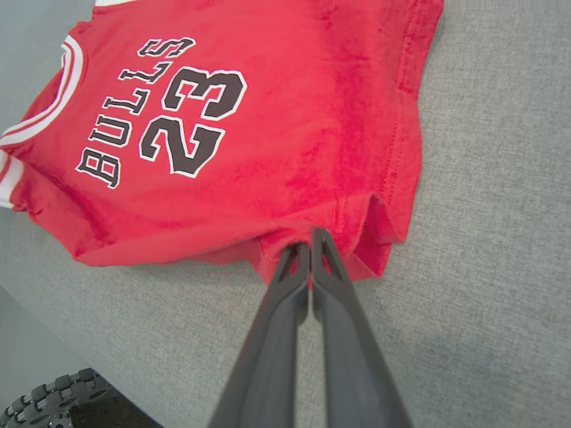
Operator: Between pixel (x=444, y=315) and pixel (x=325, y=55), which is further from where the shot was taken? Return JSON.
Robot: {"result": "pixel (x=325, y=55)"}
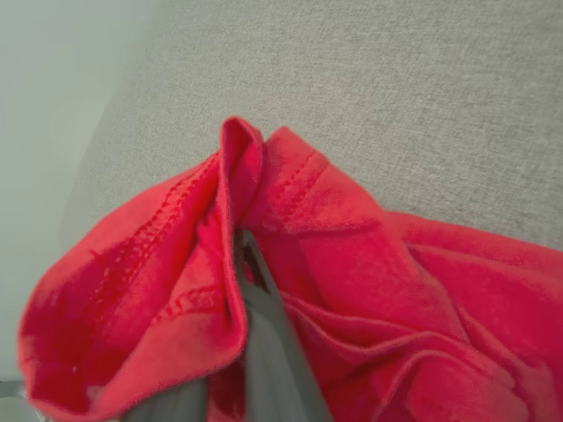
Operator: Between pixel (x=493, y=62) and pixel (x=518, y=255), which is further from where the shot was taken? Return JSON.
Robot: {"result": "pixel (x=493, y=62)"}
